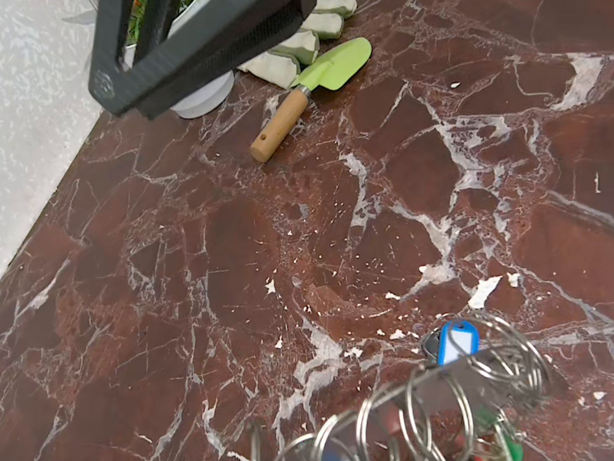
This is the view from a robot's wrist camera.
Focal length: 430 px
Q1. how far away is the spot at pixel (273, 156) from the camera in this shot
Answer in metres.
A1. 0.452

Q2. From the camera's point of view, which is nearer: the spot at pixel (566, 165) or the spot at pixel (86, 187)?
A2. spot at pixel (566, 165)

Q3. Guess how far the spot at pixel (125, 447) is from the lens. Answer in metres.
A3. 0.317

